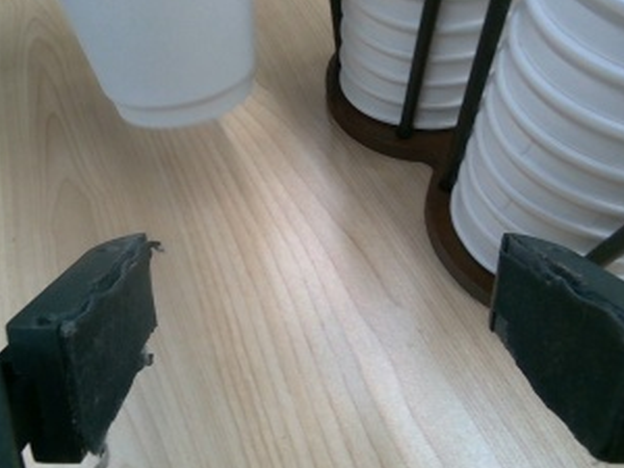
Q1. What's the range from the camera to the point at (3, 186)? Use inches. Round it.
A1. 10 in.

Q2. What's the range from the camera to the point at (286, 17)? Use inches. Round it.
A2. 12 in.

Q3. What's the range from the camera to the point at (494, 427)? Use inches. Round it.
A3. 7 in.

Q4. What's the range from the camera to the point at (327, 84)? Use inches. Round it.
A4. 10 in.

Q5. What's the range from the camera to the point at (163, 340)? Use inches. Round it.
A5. 8 in.

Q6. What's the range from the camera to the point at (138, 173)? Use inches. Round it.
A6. 10 in.

